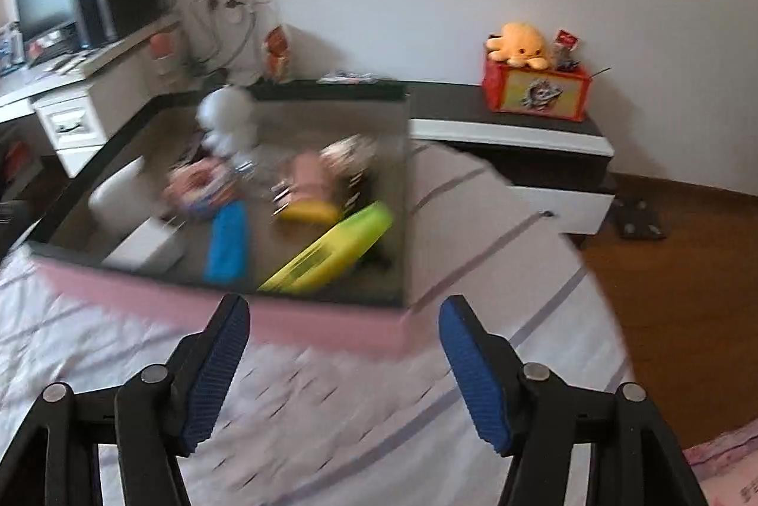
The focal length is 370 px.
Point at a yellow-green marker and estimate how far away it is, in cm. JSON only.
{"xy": [332, 247], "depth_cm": 21.6}
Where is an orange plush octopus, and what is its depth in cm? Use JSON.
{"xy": [522, 43], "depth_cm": 87.8}
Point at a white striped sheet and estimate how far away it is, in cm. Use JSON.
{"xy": [350, 444], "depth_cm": 15.5}
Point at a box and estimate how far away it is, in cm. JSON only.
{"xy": [326, 328], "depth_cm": 17.9}
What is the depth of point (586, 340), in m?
0.178
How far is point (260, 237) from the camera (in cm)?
26.2
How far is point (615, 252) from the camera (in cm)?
106.1
